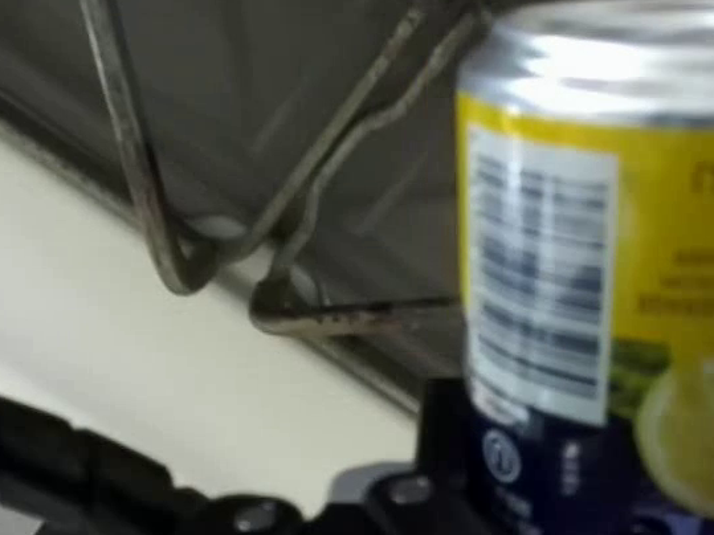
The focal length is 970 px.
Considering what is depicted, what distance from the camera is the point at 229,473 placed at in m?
0.316

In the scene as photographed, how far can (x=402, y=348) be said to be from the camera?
0.983 ft

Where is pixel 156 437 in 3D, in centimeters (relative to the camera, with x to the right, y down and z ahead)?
(-6.3, 5.5, 31.4)

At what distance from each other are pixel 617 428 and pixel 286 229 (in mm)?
187

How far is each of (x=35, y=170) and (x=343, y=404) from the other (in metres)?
0.112

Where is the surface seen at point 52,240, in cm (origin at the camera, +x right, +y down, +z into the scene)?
(-8.7, -0.7, 29.4)

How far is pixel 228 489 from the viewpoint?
0.319 metres

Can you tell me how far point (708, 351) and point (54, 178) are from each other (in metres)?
0.221

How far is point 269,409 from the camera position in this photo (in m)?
0.306

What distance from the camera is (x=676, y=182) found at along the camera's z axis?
0.103m

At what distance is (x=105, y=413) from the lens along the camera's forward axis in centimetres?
31.1

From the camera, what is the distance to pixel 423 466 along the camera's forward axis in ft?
0.421

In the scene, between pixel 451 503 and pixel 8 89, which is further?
pixel 8 89

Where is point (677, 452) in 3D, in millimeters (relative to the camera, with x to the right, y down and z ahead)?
(39, 23, 115)

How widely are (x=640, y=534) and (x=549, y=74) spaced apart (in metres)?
0.059

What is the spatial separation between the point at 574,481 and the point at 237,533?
4.3 cm

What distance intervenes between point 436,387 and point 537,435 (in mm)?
40

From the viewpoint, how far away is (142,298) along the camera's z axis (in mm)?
297

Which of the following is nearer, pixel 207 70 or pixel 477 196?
pixel 477 196

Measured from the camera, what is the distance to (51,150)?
287mm
